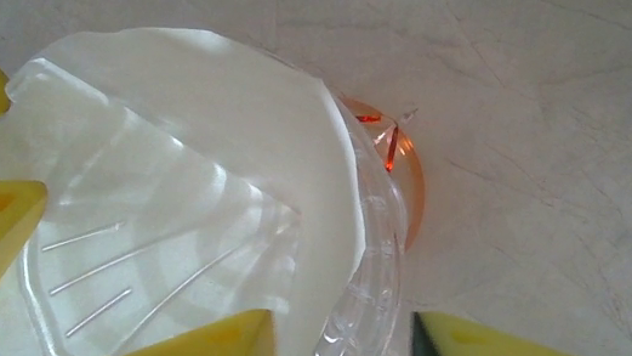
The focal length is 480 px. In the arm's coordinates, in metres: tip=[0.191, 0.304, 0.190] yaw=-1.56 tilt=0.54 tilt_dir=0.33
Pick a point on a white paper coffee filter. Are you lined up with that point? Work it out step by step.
White paper coffee filter: at (193, 159)
Going straight down, the gripper lands at: (403, 232)
Offset right in the image ≈ -0.058 m
Offset up in the image ≈ 0.037 m
Image right, in the arm's axes = (cos(yaw), sin(yaw)) = (cos(-1.56), sin(-1.56)) = (0.011, -1.000)
Image up, in the arm's axes = (-sin(yaw), cos(yaw)) = (1.000, 0.011)
Move = offset right · image right + offset up · image up = -0.058 · (0.011, -1.000) + 0.037 · (1.000, 0.011) = (0.036, 0.058) m
New position = tip + move = (0.191, 0.304) + (0.036, 0.058) = (0.227, 0.362) m
Distance to move = √(0.036² + 0.058²) = 0.068 m
Lined up (within 0.02 m)? 0.068 ≥ 0.02, so no
